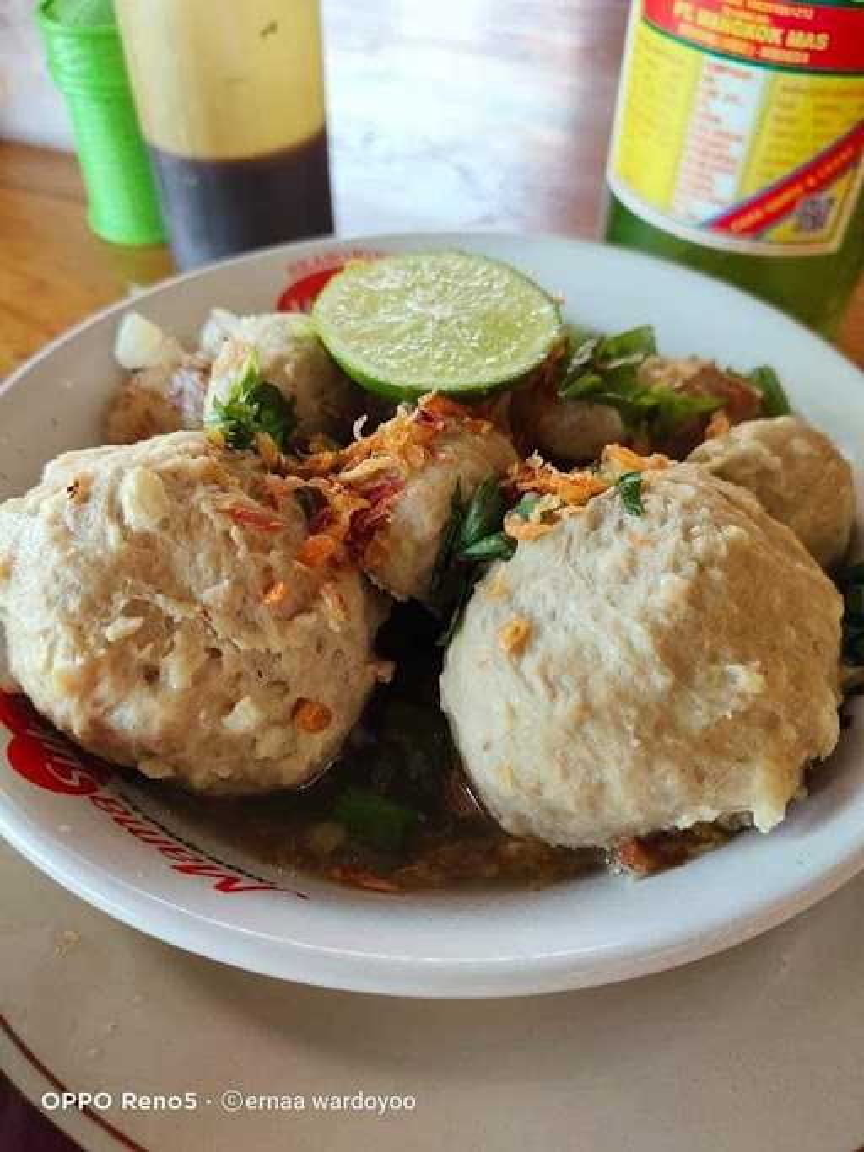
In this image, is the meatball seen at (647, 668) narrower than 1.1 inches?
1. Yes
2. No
2

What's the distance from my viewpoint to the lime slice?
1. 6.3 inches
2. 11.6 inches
2

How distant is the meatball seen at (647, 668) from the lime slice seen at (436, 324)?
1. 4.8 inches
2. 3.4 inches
2

